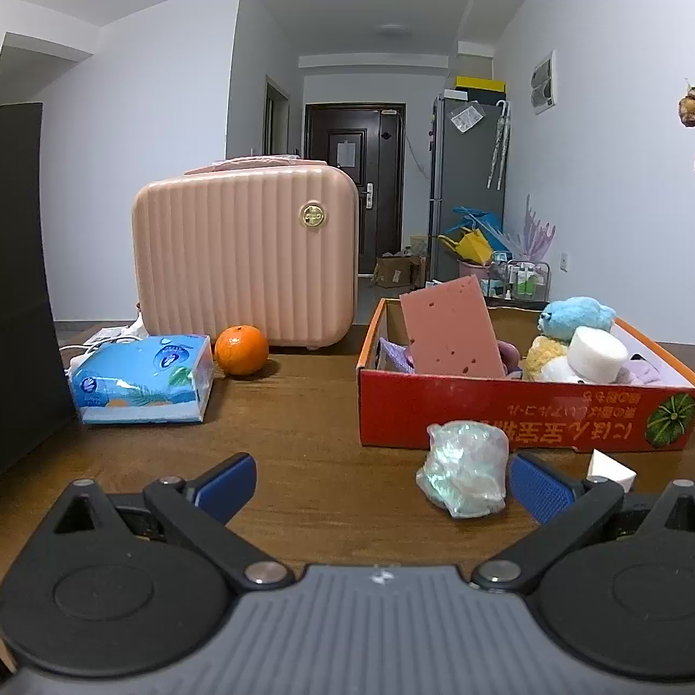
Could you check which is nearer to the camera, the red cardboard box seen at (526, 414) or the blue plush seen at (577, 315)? red cardboard box
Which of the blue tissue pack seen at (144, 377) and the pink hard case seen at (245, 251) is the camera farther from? pink hard case
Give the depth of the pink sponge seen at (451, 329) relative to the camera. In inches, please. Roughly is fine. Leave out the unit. 13
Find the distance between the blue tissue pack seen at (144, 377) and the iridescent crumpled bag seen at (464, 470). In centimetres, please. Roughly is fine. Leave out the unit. 29
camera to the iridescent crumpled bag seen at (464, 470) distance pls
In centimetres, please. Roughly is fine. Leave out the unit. 24
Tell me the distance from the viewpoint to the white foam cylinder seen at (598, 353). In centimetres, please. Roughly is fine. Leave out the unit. 34
